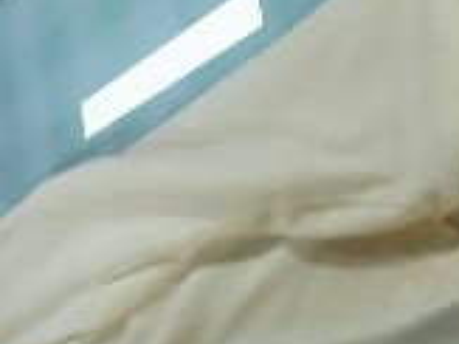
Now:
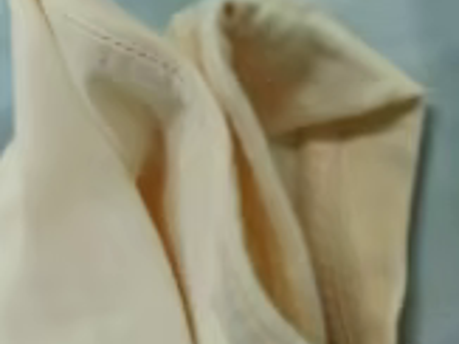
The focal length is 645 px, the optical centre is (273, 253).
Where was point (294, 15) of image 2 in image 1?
out of view
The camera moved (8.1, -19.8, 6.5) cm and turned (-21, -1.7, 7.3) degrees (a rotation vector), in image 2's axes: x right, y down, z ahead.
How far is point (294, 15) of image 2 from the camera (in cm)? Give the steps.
Match in image 1: out of view, so can't triangulate
Depth ≈ 14.9 cm
